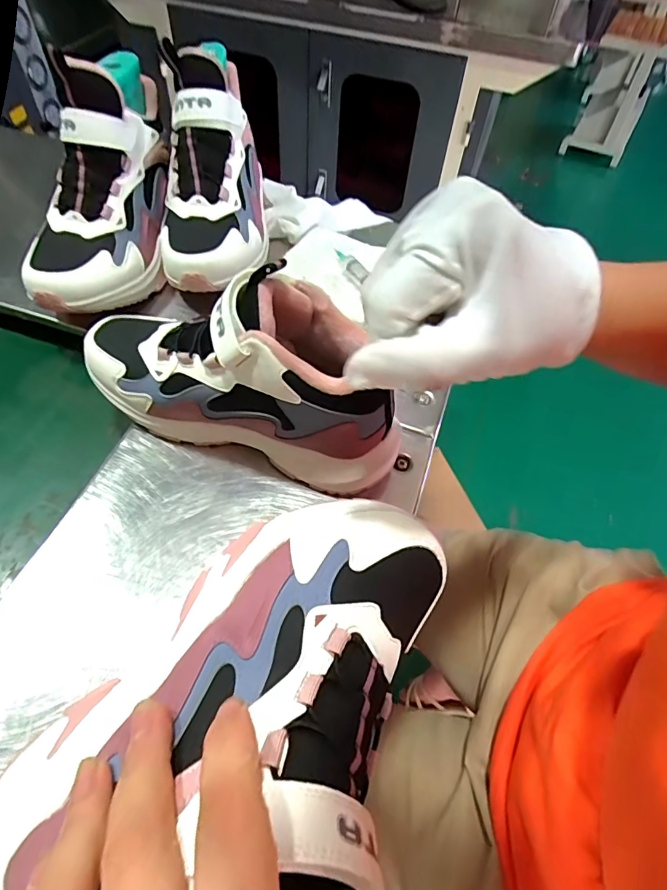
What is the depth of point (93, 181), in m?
0.383
